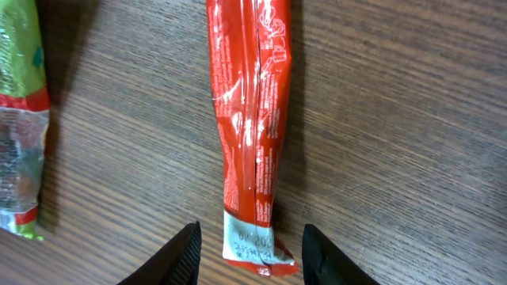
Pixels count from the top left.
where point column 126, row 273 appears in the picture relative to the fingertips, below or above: below
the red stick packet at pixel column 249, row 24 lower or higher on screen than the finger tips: higher
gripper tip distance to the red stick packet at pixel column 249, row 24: 7.5 centimeters
